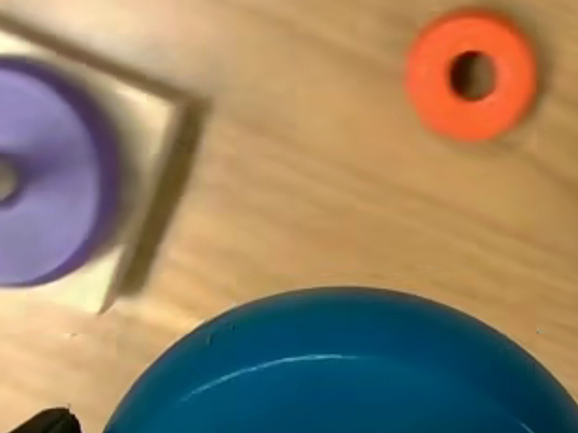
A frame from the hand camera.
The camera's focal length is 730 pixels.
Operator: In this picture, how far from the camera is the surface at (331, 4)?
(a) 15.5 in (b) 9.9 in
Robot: (b) 9.9 in
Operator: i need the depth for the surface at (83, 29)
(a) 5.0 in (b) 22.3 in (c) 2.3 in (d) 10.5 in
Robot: (d) 10.5 in
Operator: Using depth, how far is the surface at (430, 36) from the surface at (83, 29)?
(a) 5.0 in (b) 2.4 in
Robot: (a) 5.0 in
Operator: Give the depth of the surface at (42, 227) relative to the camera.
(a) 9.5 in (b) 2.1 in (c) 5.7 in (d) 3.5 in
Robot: (a) 9.5 in
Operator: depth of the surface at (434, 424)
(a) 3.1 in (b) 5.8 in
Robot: (a) 3.1 in
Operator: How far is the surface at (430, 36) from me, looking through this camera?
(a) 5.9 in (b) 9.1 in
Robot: (b) 9.1 in
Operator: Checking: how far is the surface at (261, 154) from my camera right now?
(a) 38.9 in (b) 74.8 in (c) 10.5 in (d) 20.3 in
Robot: (c) 10.5 in
